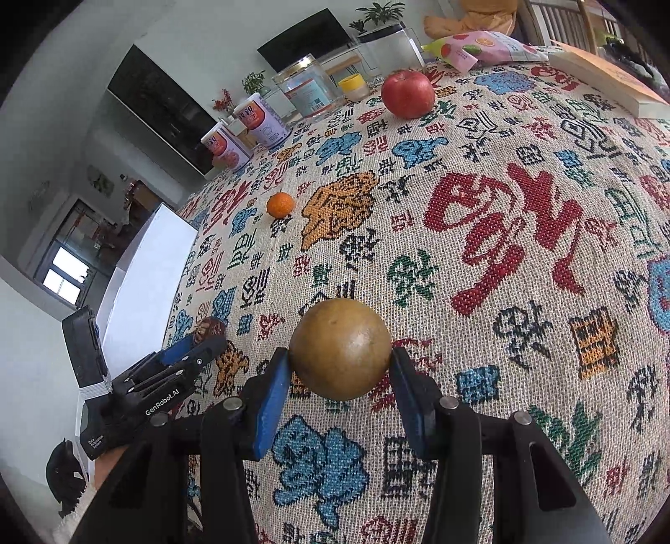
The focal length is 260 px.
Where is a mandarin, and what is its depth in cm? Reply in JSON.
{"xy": [280, 205], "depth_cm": 27.4}
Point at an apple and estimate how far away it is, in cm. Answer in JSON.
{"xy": [407, 93], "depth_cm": 22.5}
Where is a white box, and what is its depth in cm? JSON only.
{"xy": [146, 275], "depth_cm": 32.9}
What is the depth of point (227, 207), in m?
0.425
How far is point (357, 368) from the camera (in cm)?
10.4
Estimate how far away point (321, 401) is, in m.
0.156
